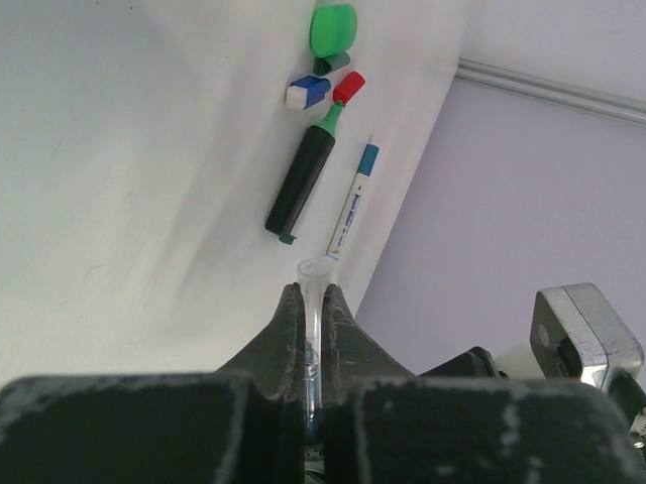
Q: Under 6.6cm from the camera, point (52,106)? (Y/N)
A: N
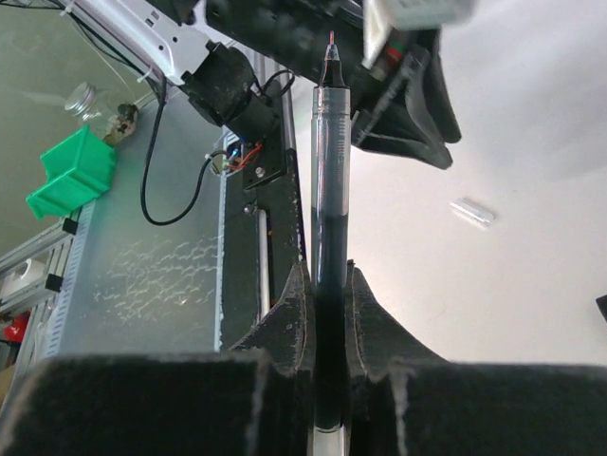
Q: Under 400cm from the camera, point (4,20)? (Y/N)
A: Y
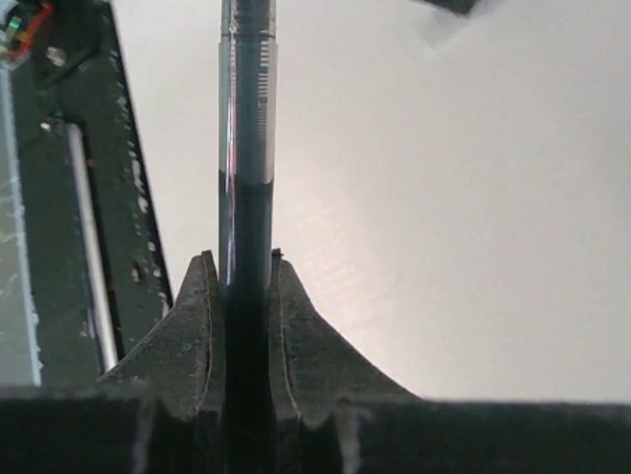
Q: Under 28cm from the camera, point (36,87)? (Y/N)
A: N
